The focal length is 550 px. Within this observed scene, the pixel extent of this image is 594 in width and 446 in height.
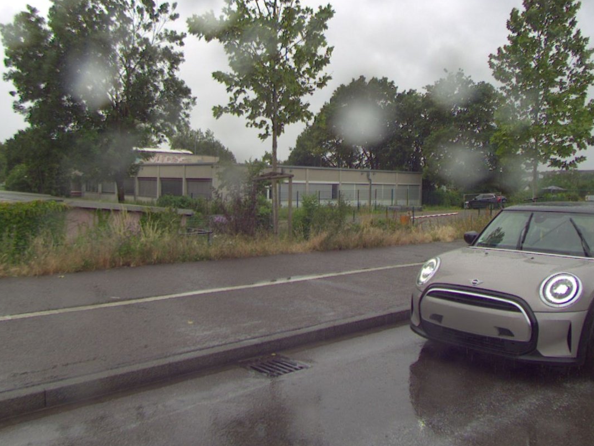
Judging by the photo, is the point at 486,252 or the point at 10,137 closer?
the point at 486,252

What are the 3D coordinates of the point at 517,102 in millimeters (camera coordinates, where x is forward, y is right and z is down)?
(21023, 8365, -4414)

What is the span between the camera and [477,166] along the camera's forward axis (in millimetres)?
61218

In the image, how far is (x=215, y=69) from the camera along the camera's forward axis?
42.0 ft

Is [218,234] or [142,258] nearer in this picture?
[142,258]

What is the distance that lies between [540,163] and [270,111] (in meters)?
12.3

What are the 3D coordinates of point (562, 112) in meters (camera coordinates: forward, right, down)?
(21.01, 10.01, -4.02)

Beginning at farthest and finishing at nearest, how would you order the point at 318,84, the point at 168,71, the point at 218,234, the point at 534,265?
the point at 168,71
the point at 318,84
the point at 218,234
the point at 534,265

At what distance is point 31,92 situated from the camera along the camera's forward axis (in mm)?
30899

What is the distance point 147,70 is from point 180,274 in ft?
98.5

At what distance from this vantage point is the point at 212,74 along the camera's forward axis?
41.5ft

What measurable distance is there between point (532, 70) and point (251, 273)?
1511 centimetres

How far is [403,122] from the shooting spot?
252ft

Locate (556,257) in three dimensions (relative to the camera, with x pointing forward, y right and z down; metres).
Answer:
(5.11, 2.34, 0.29)

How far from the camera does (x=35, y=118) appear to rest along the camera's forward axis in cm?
3251

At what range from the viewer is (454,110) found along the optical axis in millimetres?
65615

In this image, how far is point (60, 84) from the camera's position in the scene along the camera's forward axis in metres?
31.4

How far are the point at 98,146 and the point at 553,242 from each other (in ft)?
92.6

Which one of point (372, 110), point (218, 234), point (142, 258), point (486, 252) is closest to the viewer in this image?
point (486, 252)

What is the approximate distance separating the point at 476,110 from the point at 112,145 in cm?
4357

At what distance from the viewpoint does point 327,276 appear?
333 inches

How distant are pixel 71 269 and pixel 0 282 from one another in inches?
44.3

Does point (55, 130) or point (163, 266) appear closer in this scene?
point (163, 266)
